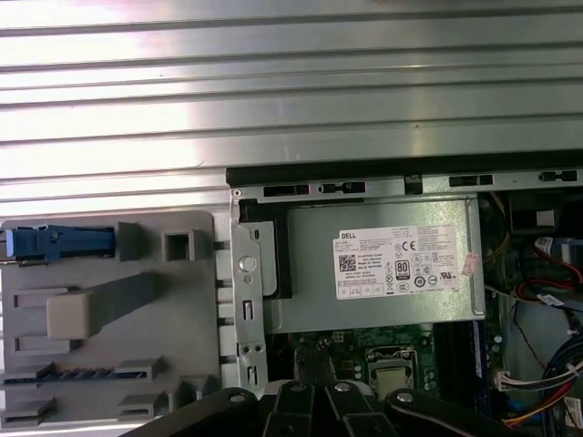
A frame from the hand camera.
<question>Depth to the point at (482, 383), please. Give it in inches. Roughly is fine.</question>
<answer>Around 13 inches</answer>
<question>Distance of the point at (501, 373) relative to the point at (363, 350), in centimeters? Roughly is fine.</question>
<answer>Around 13 centimeters</answer>
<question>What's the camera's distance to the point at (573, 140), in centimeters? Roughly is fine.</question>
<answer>Around 39 centimeters</answer>
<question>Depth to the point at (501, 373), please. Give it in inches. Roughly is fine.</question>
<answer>Around 13 inches</answer>
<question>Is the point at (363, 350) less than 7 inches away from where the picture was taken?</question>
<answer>No</answer>
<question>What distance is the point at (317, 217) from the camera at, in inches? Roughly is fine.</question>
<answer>Around 9 inches</answer>
